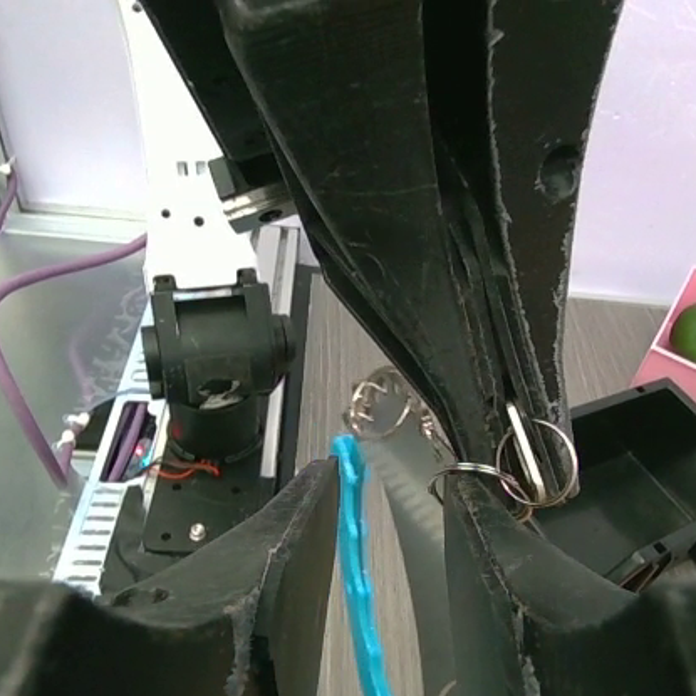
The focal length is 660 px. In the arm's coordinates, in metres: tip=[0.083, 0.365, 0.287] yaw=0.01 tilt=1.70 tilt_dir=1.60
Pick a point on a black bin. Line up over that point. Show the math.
Black bin: at (671, 490)
Where the gripper would land: (387, 480)
Gap right in the picture ≈ 0.257 m
Gap up in the picture ≈ 0.235 m
Picture right, in the arm's axes = (cos(yaw), sin(yaw)) = (cos(0.01), sin(0.01)) = (1.000, 0.010)
Picture up, in the arm's axes = (-sin(yaw), cos(yaw)) = (-0.010, 1.000)
Move = gap right × picture right + gap up × picture up = 0.257 × (1.000, 0.010) + 0.235 × (-0.010, 1.000) = (0.255, 0.238) m
Target = tip + move = (0.083, 0.365) + (0.255, 0.238) = (0.338, 0.603) m
Distance to move = √(0.255² + 0.238²) = 0.349 m
Lined up already (within 0.02 m)? 0.349 ≥ 0.02, so no
